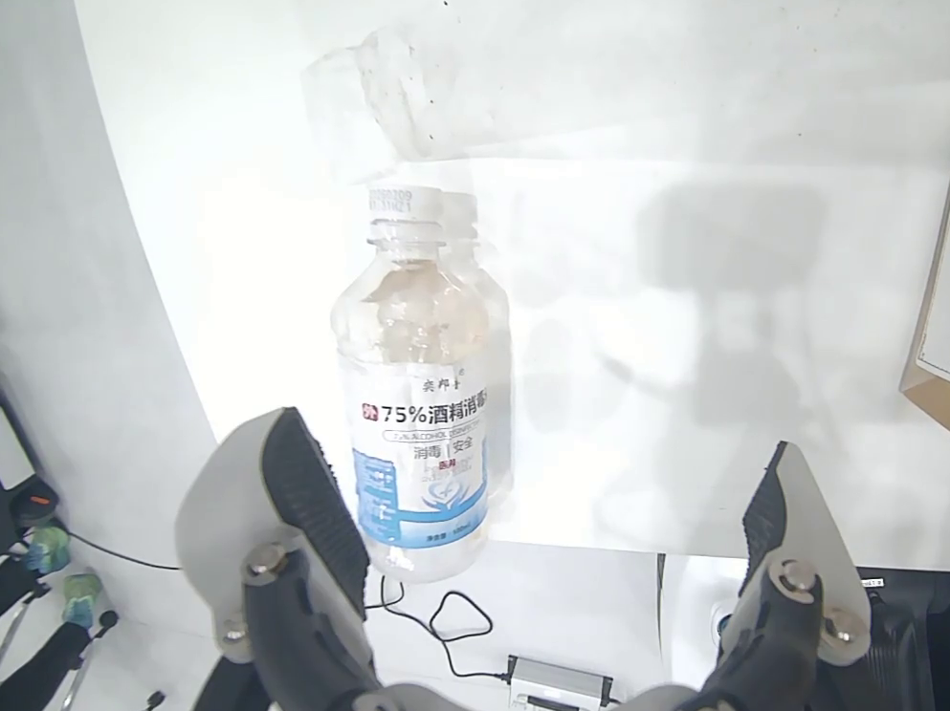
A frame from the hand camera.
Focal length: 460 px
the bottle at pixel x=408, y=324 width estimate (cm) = 6.0
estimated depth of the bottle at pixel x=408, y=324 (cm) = 18.0
